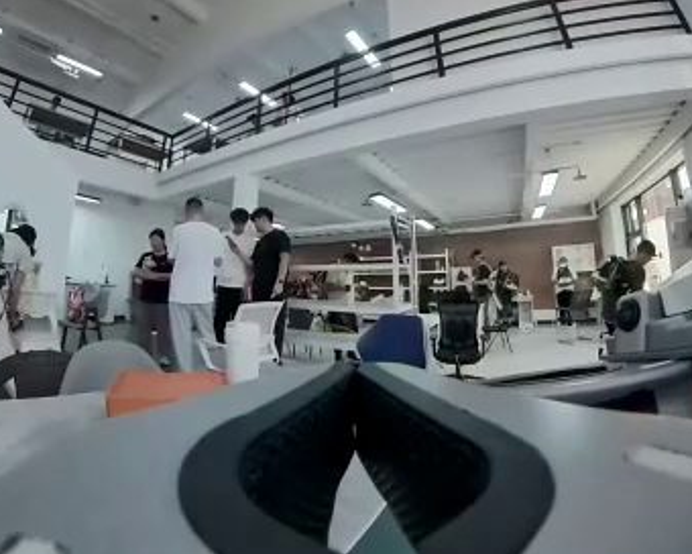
[INFO] which nearer the spot at 143,367 vs the spot at 448,47: the spot at 143,367
[INFO] farther of the spot at 499,74 and the spot at 100,223: the spot at 100,223
[INFO] lens-to-spot at 399,35 distance: 2.85 m
[INFO] farther item, the spot at 157,400 vs the spot at 226,176: the spot at 226,176
[INFO] real distance the spot at 499,74 to the spot at 448,47: 0.87 m
[INFO] measured distance the spot at 226,176 to the spot at 157,400: 3.90 m
